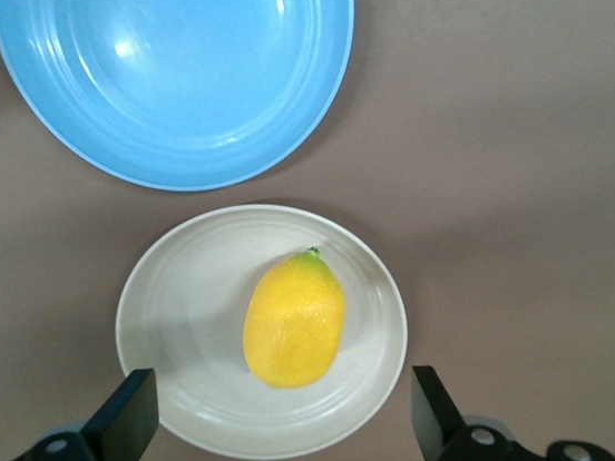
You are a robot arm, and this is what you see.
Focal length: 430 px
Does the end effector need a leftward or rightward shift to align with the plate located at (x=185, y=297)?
Pretty sure it's left.

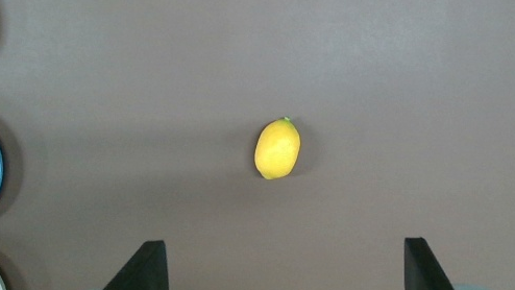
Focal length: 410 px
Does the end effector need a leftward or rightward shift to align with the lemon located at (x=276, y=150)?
Pretty sure it's left.

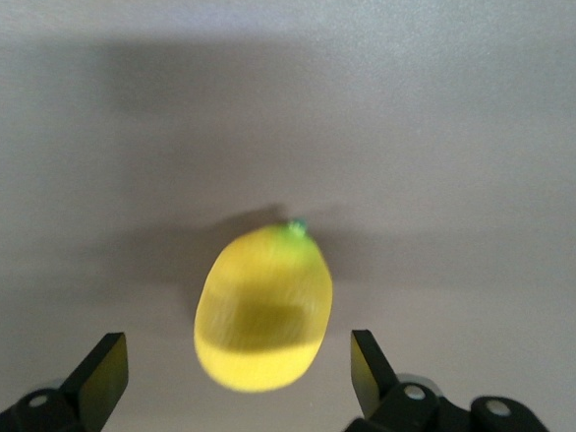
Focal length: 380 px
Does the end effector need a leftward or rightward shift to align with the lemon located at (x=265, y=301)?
Pretty sure it's right.

